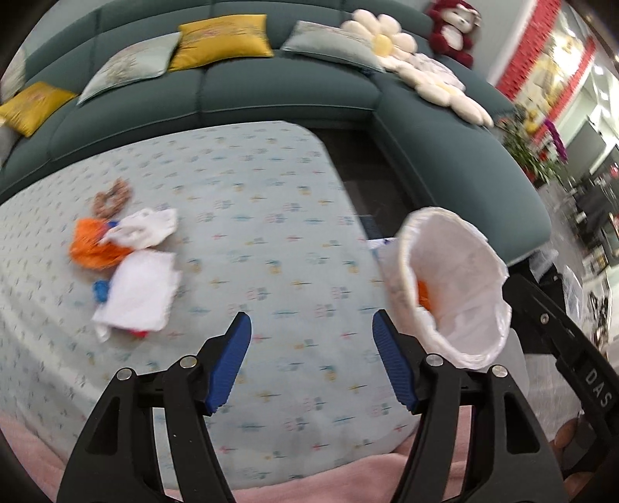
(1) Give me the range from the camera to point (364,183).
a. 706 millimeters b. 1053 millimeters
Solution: b
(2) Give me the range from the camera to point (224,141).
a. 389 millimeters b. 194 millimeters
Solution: a
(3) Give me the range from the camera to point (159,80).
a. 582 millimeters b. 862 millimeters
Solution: a
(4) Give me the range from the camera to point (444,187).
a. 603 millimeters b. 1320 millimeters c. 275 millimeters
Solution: a
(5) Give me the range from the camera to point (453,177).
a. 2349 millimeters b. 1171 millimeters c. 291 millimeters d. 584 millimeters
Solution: d
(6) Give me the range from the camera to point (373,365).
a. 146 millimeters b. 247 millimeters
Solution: b
